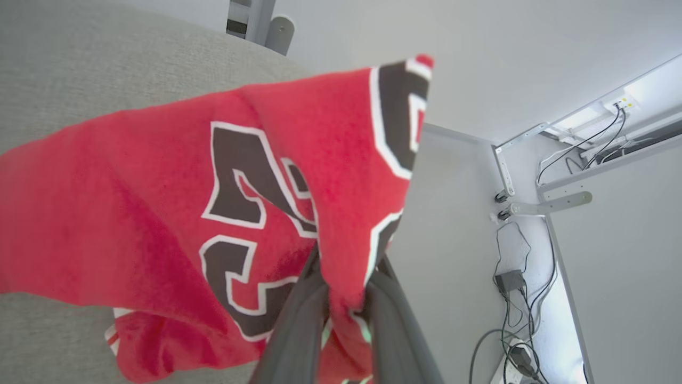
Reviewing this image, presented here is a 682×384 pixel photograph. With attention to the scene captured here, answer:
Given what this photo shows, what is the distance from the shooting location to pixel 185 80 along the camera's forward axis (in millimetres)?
267

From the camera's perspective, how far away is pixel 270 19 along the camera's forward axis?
0.46 metres

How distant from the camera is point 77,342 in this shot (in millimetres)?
156

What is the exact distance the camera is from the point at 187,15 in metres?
0.39

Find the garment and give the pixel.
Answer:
(132,213)

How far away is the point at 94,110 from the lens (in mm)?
212

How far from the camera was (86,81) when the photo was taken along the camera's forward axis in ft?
0.72

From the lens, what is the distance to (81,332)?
0.522 feet

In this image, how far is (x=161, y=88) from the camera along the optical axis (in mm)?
251
